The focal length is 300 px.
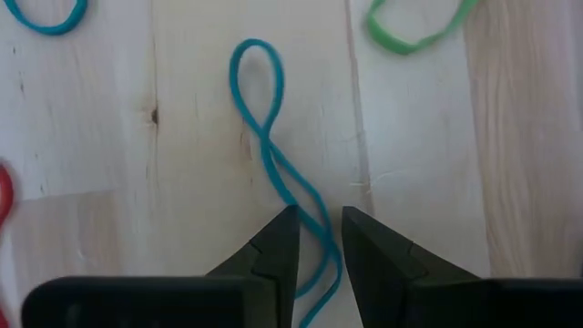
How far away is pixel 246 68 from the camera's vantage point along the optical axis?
4.33 inches

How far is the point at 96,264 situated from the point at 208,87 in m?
0.077

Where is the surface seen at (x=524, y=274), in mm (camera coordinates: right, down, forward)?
(90, 42, 115)

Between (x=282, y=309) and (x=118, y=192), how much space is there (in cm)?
7.8

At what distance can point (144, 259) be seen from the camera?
0.356 ft

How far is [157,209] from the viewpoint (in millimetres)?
109

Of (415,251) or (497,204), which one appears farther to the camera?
(497,204)

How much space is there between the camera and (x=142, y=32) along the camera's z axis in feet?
0.355

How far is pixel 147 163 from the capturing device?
0.356 ft

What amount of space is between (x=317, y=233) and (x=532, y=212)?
3.33 inches

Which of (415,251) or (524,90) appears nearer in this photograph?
(415,251)

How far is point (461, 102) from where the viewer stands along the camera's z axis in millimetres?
113

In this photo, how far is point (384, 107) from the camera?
0.112 metres

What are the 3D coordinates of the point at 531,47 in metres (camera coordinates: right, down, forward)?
(0.093, -0.046, 0.114)

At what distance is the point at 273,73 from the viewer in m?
0.110

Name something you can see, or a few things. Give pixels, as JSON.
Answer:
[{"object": "teal band", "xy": [264, 137]}]

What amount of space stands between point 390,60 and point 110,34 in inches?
4.11

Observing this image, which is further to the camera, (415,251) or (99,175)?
(99,175)
